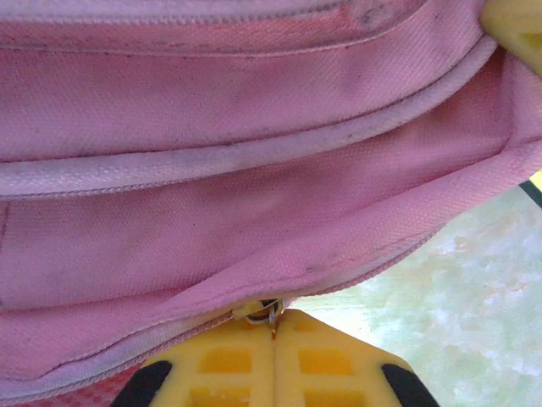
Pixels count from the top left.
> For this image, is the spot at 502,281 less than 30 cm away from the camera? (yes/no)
yes
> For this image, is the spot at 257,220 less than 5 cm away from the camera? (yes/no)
no
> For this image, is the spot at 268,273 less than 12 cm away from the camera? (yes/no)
yes
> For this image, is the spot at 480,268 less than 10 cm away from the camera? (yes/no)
no
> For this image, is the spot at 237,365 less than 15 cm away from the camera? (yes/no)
yes
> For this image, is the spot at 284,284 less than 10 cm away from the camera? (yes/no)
yes
